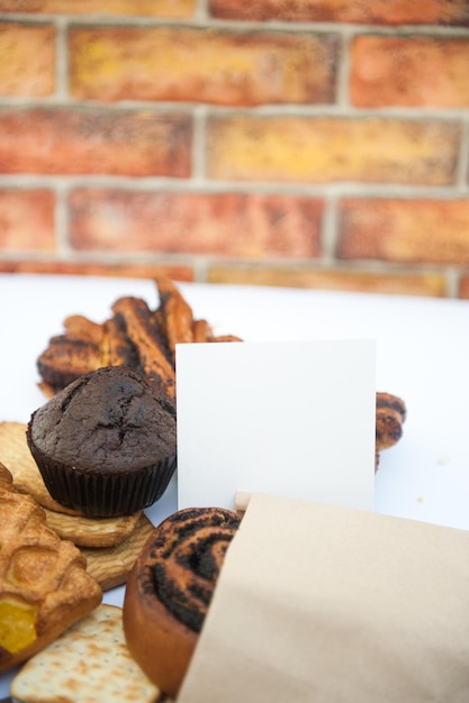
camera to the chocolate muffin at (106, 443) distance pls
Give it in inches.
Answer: 24.1 in
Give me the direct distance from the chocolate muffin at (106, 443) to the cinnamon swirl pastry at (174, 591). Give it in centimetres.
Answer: 10.3 cm
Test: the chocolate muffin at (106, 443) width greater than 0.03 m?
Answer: yes
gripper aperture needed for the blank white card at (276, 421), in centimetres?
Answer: 9.6 cm
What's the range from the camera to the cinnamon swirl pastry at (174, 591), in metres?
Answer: 0.535 m
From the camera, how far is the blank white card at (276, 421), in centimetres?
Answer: 61.1 cm
